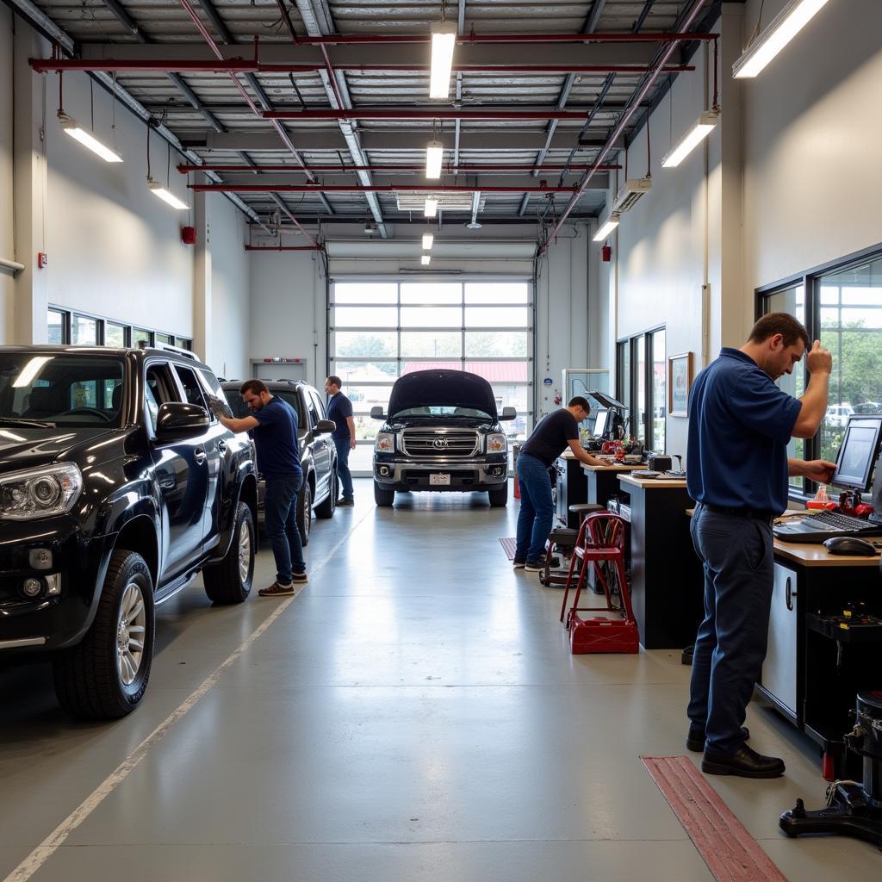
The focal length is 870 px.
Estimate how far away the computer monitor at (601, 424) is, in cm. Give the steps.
Endpoints: (604, 409), (597, 439)
Actual size ~ 37.9 cm
Size in pixels = sqrt((604 - 597)**2 + (439 - 409)**2) = 31 px
Distance from the camera = focal length * actual size / size in pixels = 870 * 37.9 / 31 = 1063.6 cm
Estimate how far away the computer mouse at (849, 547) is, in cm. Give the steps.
Endpoints: (826, 549), (881, 551)
Actual size ~ 22.6 cm
Size in pixels = sqrt((881 - 826)**2 + (551 - 549)**2) = 55 px
Distance from the camera = focal length * actual size / size in pixels = 870 * 22.6 / 55 = 357.5 cm
